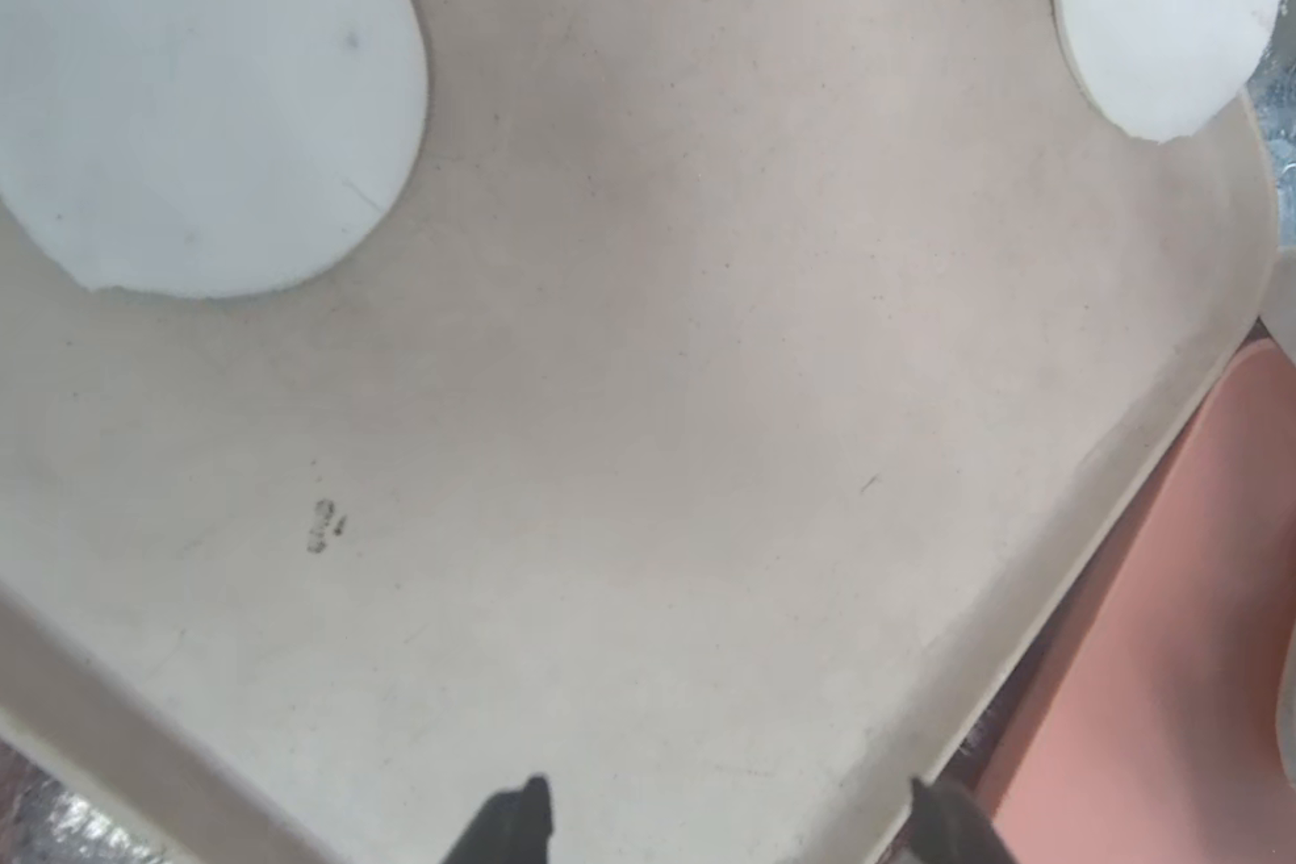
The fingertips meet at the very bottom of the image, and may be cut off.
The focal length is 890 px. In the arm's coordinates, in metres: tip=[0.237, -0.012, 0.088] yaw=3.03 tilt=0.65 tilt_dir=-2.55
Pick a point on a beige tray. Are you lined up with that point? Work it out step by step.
Beige tray: pixel (639, 500)
Going straight down, the gripper lands at: (518, 612)
Error right in the image ≈ 0.023 m
Error up in the image ≈ 0.016 m
Image right, in the arm's axes = (cos(yaw), sin(yaw)) = (cos(3.03), sin(3.03)) = (-0.994, 0.111)
Image up, in the arm's axes = (-sin(yaw), cos(yaw)) = (-0.111, -0.994)
Move = error right × image right + error up × image up = 0.023 × (-0.994, 0.111) + 0.016 × (-0.111, -0.994) = (-0.025, -0.013) m
Target = tip + move = (0.237, -0.012) + (-0.025, -0.013) = (0.212, -0.025) m
Length of the move = √((-0.025)² + (-0.013)²) = 0.028 m
Lined up (within 0.02 m)? 0.028 ≥ 0.02, so no
